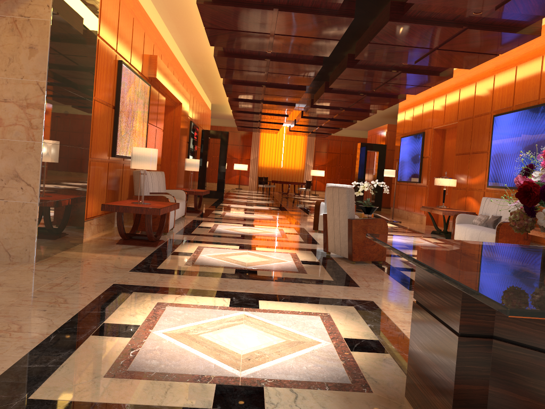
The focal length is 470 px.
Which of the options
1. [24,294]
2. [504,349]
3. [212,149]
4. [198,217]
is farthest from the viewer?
[212,149]

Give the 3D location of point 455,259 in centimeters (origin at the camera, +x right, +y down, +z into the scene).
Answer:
(81, 33, 209)

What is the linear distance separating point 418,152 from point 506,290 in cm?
1261

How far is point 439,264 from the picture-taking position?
6.32 ft

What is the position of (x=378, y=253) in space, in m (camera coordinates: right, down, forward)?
(1.36, 0.87, 6.09)

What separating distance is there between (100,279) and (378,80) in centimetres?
788

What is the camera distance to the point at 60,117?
500cm

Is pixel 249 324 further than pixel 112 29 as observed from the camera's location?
No

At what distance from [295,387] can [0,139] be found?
3.85m

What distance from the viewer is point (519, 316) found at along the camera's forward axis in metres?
1.28

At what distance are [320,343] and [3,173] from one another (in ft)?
11.6

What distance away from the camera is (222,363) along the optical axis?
2589 mm

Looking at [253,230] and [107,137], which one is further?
[253,230]

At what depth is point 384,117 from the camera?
22.7 metres

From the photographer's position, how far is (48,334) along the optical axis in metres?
2.82

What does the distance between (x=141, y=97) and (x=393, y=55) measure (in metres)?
4.50

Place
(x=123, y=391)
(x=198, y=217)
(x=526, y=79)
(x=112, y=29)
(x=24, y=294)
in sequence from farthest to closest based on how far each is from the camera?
(x=198, y=217) > (x=526, y=79) > (x=112, y=29) > (x=24, y=294) > (x=123, y=391)

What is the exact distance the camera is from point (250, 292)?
13.8ft

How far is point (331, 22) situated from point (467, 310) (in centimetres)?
562

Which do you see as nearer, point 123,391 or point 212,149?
point 123,391

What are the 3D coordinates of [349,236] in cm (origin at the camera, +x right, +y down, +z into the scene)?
(98, 65, 597)

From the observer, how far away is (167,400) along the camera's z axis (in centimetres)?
214

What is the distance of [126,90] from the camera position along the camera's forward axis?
7417 mm
